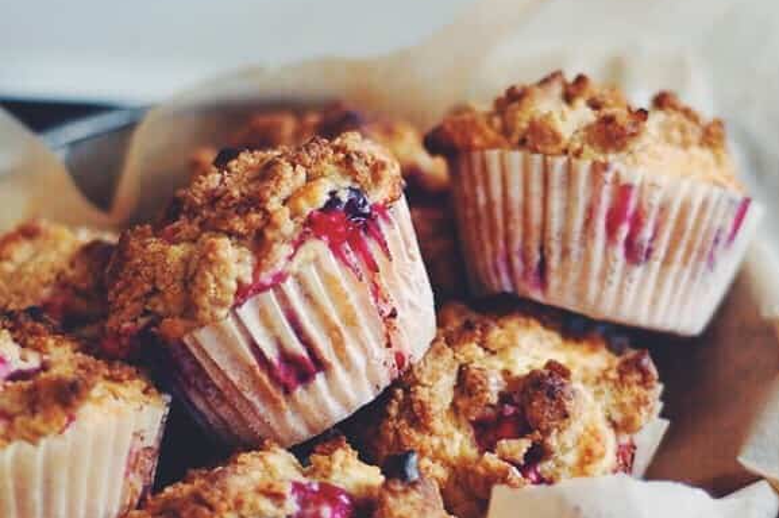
How far is the spot at (741, 285) from the paper muffin liner located at (600, 236)?
A: 5.0 in B: 9.5 in C: 2.7 in
-> C
What depth would a depth sensor at the camera report for the paper muffin liner located at (600, 236)?
A: 27.1 in B: 17.1 in C: 10.8 in
-> B
Does the spot at (741, 285) lie farther from the camera than the spot at (49, 406)?
A: No B: Yes
-> B
Which one is closer to the lens, the spot at (304, 501) or the spot at (504, 296), in this image?
A: the spot at (504, 296) B: the spot at (304, 501)
-> B
How distant is the spot at (49, 406) from the spot at (504, 296)?
A: 4.9 in B: 2.9 in C: 1.7 in
-> A
